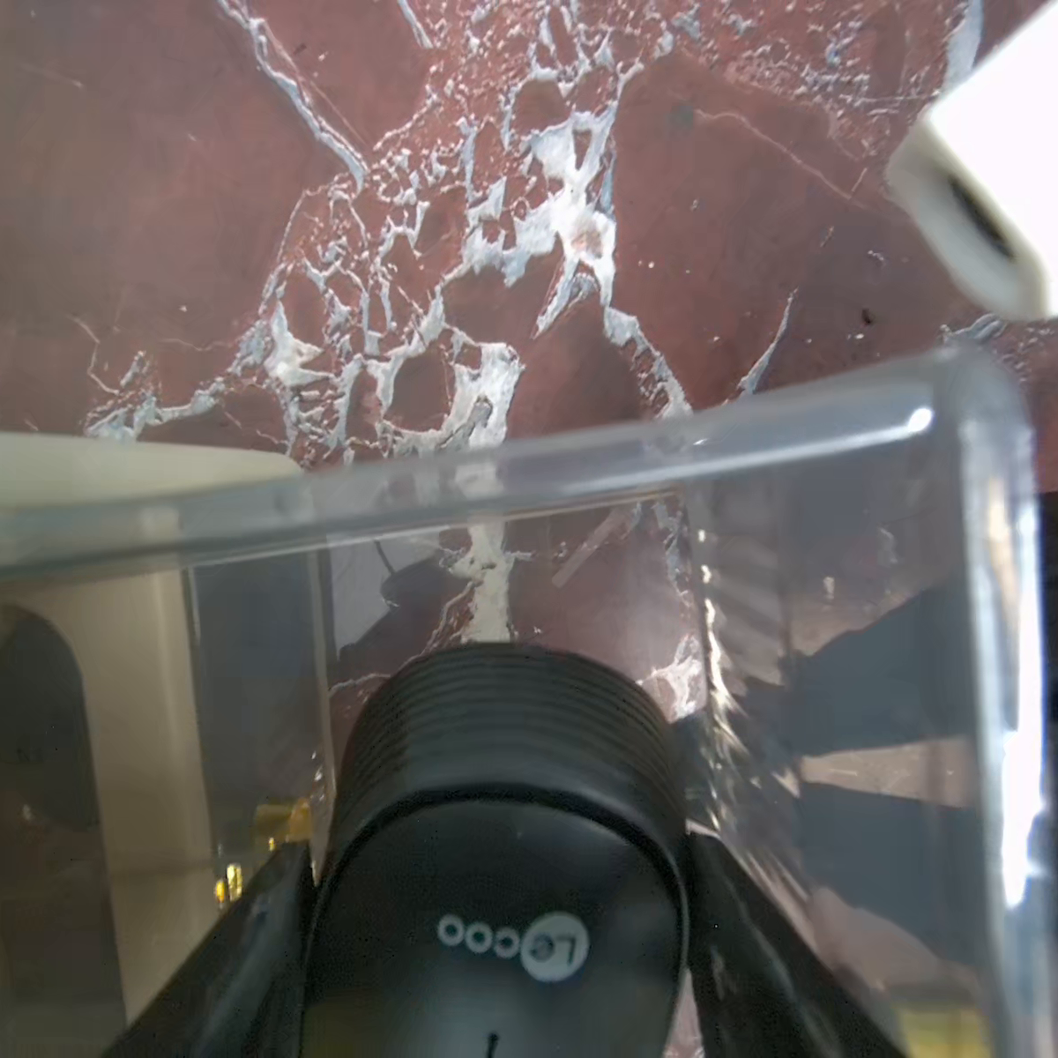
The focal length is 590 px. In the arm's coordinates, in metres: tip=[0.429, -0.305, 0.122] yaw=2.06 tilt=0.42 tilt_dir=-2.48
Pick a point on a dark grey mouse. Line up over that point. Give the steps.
Dark grey mouse: pixel (507, 825)
Going straight down, the gripper lands at: (494, 861)
Error right in the picture: about 0.004 m
Error up in the picture: about 0.016 m
Picture right, in the arm's axes = (cos(yaw), sin(yaw)) = (cos(2.06), sin(2.06)) = (-0.470, 0.883)
Picture up, in the arm's axes = (-sin(yaw), cos(yaw)) = (-0.883, -0.470)
Move = error right * picture right + error up * picture up = 0.004 * (-0.470, 0.883) + 0.016 * (-0.883, -0.470) = (-0.016, -0.004) m
New position = tip + move = (0.429, -0.305) + (-0.016, -0.004) = (0.413, -0.309) m
Distance to move = sqrt((-0.016)^2 + (-0.004)^2) = 0.016 m
Lined up to begin with (within 0.02 m)? 0.016 < 0.02, so yes
